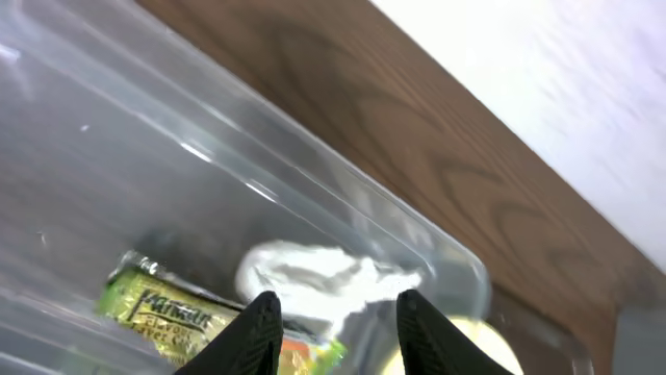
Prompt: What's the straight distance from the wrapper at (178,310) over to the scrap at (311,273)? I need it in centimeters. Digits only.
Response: 8.0

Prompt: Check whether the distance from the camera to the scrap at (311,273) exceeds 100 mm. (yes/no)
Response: Yes.

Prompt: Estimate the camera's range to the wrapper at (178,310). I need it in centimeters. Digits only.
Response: 19.1

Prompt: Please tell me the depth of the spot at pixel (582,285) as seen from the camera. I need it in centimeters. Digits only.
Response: 41.0

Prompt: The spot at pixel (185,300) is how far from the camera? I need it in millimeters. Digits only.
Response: 194

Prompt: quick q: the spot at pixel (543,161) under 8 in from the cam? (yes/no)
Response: No.

